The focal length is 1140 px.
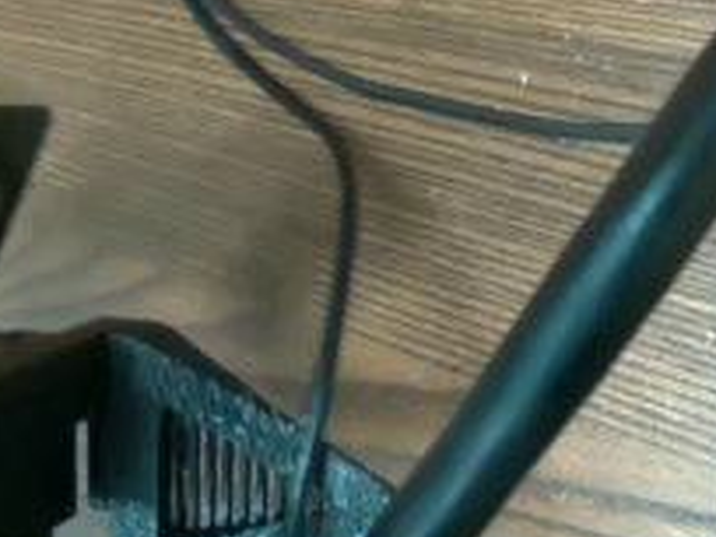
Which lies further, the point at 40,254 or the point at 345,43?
the point at 40,254

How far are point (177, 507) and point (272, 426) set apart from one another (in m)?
0.04

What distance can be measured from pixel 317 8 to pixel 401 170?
0.06m

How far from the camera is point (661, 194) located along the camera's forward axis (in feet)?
0.22

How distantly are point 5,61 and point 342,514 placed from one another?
0.24 metres

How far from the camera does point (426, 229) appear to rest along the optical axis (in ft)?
1.02

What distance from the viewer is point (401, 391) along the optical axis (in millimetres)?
312

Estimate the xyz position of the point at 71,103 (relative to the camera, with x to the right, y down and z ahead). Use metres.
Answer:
(-0.100, -0.057, 0.395)

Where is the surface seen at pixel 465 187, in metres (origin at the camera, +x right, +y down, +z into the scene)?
(0.028, -0.021, 0.304)

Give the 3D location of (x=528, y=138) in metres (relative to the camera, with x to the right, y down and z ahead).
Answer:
(0.043, -0.033, 0.294)

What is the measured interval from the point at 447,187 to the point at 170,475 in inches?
4.16

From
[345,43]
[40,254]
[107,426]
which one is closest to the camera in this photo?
[107,426]

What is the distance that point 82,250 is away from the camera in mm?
388

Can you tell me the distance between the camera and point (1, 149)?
0.700 ft

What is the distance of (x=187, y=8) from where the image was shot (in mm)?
365

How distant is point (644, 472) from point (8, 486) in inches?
5.77

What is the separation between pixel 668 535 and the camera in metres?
0.27

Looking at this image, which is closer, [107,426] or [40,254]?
[107,426]

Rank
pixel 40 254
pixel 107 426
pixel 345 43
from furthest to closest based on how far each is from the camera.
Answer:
1. pixel 40 254
2. pixel 345 43
3. pixel 107 426

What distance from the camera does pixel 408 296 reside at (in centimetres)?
31.3

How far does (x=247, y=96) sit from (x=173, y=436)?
0.12 metres

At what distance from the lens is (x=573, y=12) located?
289 mm
